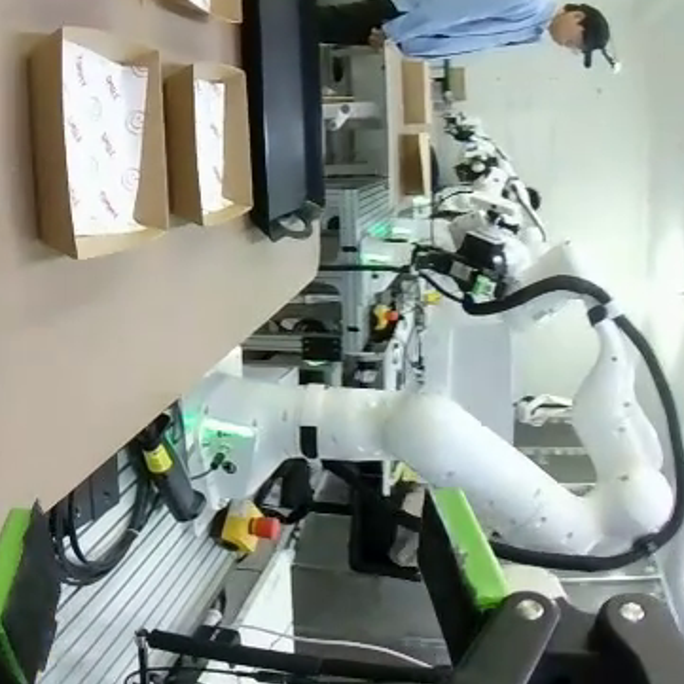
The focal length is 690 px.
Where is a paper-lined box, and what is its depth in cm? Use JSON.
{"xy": [93, 84], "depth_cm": 47.5}
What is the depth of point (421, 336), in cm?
277.3
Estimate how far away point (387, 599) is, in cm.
421.3
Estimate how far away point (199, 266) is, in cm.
68.0
